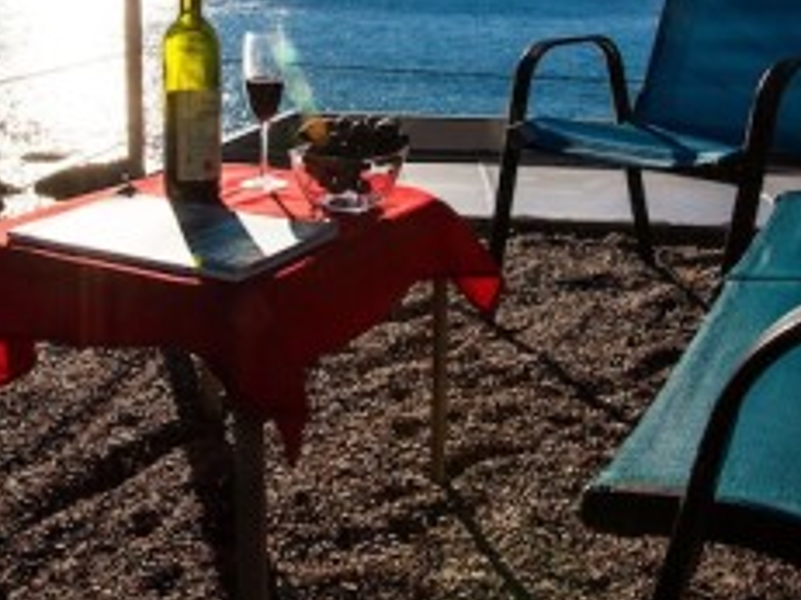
How far is the wine glass at (261, 102) to the green wine bottle at (192, 95)? Use centimetres. Roughly is fine. Write numbers in words. Ten centimetres.
How far away does the wine glass at (261, 102) sit from the point where this was shot? Use centimetres. Roughly is fine. Write numbers in words. One hundred sixty-one centimetres.
What distance separates the green wine bottle at (192, 95) from the camera? Use centimetres. Roughly is fine. Write numbers in words. One hundred fifty-six centimetres.
Range to pixel (199, 185)? Use centimetres. Roughly is fine. Write numbers in words. One hundred fifty-seven centimetres.
